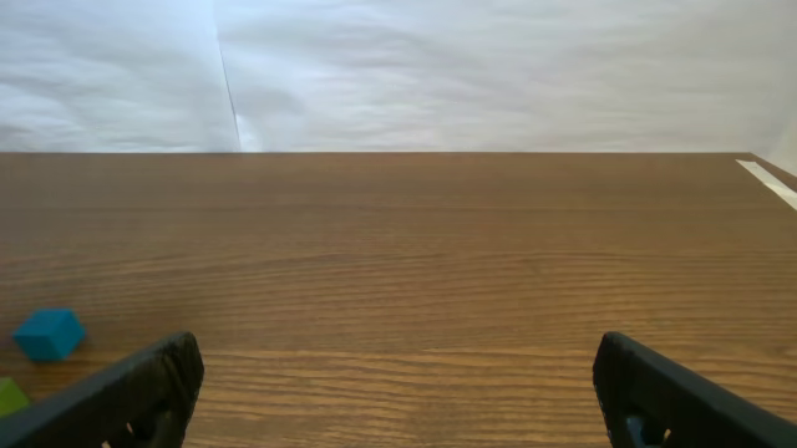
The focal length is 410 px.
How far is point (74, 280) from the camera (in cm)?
38.1
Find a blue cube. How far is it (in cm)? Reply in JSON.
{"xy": [47, 336], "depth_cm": 29.3}
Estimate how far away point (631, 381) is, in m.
0.081
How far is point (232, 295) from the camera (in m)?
0.366
